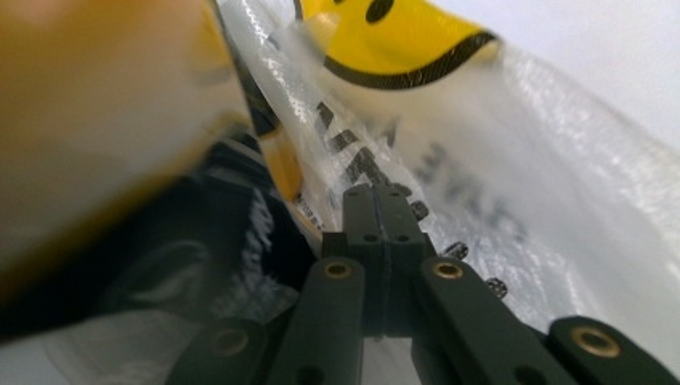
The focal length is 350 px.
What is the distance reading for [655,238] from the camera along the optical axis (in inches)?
4.32

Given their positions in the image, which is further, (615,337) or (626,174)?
(626,174)

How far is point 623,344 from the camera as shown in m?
0.054

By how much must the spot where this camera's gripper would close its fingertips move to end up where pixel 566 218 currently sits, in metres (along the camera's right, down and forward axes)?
(0.078, 0.004, 0.020)

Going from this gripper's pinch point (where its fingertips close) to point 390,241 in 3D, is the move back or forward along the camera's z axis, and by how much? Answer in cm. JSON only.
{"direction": "back", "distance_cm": 3.2}

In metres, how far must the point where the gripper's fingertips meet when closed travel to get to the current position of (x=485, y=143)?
0.081

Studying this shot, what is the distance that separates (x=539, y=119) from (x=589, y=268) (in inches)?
2.57

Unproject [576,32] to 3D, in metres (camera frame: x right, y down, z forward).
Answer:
(0.119, -0.080, 0.174)

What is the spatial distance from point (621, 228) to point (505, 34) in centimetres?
11.4

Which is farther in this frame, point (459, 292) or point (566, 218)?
point (566, 218)

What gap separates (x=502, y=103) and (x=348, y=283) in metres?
0.135

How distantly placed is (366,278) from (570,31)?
17.7 cm

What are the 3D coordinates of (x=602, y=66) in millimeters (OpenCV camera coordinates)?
(122, -58, 161)

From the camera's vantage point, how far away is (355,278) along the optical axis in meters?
0.069

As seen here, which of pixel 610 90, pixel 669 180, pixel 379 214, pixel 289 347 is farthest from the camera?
pixel 610 90

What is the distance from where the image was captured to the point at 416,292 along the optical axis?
7.6cm

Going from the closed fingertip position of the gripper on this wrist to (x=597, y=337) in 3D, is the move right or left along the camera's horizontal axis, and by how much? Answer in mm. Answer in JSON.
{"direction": "right", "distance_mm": 32}

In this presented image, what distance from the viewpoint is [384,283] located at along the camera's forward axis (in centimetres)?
8.0

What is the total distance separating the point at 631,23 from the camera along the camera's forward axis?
0.560 ft

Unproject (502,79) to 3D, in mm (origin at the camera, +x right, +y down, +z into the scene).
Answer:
(78, -54, 166)

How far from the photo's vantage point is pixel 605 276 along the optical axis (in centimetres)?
11.8

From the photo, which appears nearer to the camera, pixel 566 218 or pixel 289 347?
pixel 289 347

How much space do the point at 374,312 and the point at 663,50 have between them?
0.186 metres

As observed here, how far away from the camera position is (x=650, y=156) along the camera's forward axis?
122 mm

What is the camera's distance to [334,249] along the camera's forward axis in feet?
0.282

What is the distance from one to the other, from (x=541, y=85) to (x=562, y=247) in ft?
0.249

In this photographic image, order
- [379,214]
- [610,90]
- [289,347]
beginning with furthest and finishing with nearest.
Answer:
[610,90], [379,214], [289,347]
